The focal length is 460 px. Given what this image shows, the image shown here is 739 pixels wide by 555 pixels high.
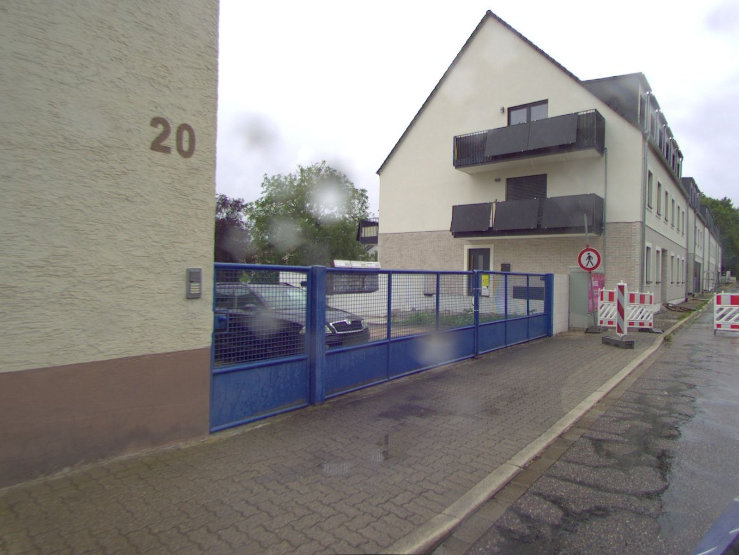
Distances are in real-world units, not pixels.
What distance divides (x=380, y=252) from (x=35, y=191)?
20.9 m

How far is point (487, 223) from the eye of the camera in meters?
18.2

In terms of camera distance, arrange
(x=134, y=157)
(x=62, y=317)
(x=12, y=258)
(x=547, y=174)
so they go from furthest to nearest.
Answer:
(x=547, y=174)
(x=134, y=157)
(x=62, y=317)
(x=12, y=258)

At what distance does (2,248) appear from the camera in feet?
9.77

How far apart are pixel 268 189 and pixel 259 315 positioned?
44.6 meters

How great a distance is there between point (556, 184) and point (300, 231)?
2773 cm

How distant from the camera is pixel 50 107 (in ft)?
10.3

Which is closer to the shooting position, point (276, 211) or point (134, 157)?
point (134, 157)

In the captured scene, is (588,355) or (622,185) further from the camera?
(622,185)

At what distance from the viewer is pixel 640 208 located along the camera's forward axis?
16.1 meters

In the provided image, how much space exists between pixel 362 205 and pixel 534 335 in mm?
38342

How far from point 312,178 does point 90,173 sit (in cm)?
4286

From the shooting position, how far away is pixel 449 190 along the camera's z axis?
21.2 metres

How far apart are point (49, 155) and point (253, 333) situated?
85.6 inches

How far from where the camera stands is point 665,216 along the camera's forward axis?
796 inches

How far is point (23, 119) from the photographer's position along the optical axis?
302cm

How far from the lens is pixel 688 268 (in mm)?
27594

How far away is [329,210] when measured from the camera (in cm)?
4570

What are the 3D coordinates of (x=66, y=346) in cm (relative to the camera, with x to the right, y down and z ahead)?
(-209, 45, 322)

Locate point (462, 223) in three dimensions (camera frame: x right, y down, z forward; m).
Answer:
(3.86, -2.17, 18.93)

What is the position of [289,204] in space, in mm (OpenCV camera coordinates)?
(-7813, -6881, 44997)

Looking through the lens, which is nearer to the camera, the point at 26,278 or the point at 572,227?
the point at 26,278

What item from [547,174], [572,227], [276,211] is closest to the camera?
[572,227]
